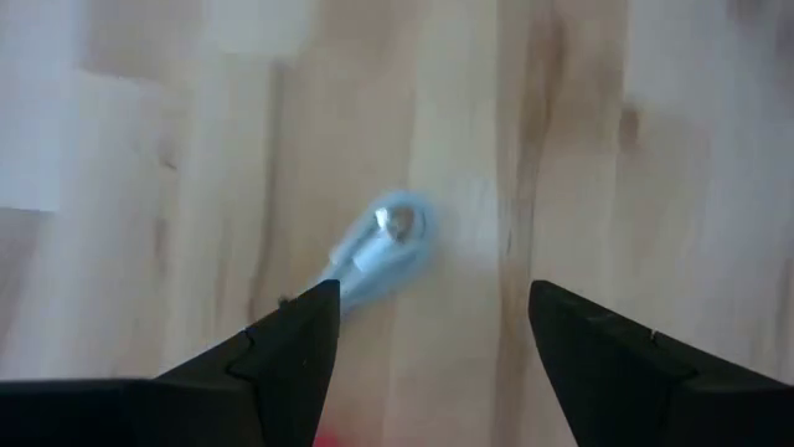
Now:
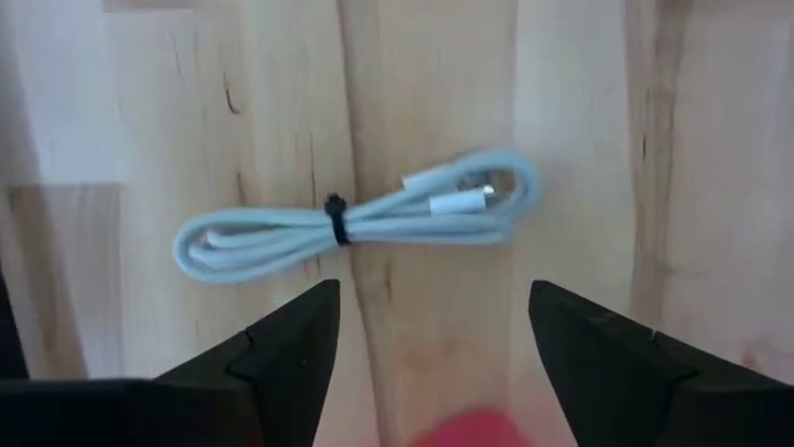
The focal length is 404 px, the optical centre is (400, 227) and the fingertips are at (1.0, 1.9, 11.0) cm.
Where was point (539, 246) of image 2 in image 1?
[419, 315]
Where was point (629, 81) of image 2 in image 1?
[498, 188]
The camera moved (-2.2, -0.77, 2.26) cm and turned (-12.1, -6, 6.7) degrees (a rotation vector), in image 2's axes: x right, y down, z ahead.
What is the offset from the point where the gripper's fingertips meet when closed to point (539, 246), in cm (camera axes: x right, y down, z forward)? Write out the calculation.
In image 1: (419, 315)
Lens distortion: small
With the camera's turn undone = (419, 315) rotated by (12.1, 6, -6.7) degrees = (466, 224)
Parallax in x = 466 − 539 = -73 px
Pixels from centre = 466 − 400 = 66 px
Depth = (focal length × move right − pixels from centre × move ahead) ÷ parallax = (404 × (-2.2) − 66 × 2.26) ÷ (-73) = (-888.8 − 149.16) ÷ (-73) = -1037.96 ÷ (-73) = 14.2 cm
Right of the camera = (x − centre x) × depth ÷ focal length = (539 − 400) × 14.2 ÷ 404 = 4.9 cm
Down from the camera = (y − centre y) × depth ÷ focal length = (246 − 227) × 14.2 ÷ 404 = 0.7 cm
From the fingertips = (right, down, depth) − fingertips = (4.9, 0.7, 14.2) − (1.0, 1.9, 11.0) = (3.9, -1.2, 3.2) cm
Between the fingers? no
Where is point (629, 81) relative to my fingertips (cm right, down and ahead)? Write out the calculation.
In image 1: (498, 188)
Lens distortion: small
With the camera's turn undone = (498, 188) rotated by (12.1, 6, -6.7) degrees = (539, 81)
Parallax in x = 539 − 629 = -90 px
Pixels from centre = 539 − 400 = 139 px
Depth = (focal length × move right − pixels from centre × move ahead) ÷ parallax = (404 × (-2.2) − 139 × 2.26) ÷ (-90) = (-888.8 − 314.14) ÷ (-90) = -1202.94 ÷ (-90) = 13.4 cm
Right of the camera = (x − centre x) × depth ÷ focal length = (629 − 400) × 13.4 ÷ 404 = 7.6 cm
Down from the camera = (y − centre y) × depth ÷ focal length = (81 − 227) × 13.4 ÷ 404 = -4.8 cm
From the fingertips = (right, down, depth) − fingertips = (7.6, -4.8, 13.4) − (1.0, 1.9, 11.0) = (6.6, -6.7, 2.4) cm
Between the fingers? no
